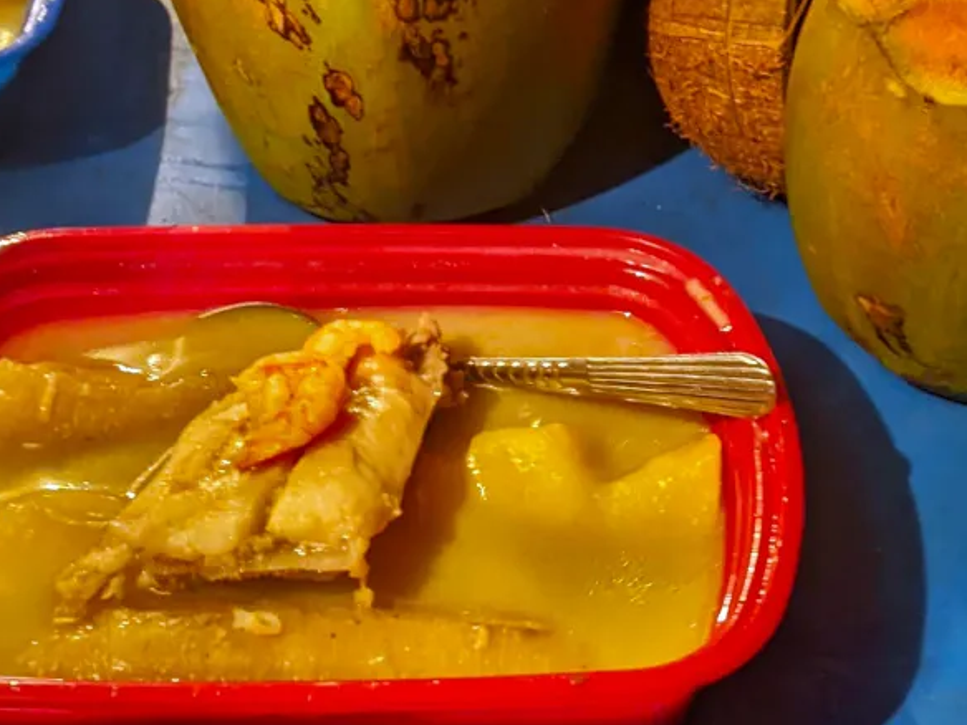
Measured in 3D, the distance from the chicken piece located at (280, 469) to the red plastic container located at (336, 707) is 0.061m.
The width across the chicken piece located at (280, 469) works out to 0.054m.
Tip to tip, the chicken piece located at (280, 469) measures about 0.112m.
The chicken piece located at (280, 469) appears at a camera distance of 0.487m.
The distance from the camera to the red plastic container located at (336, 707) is 0.451m.
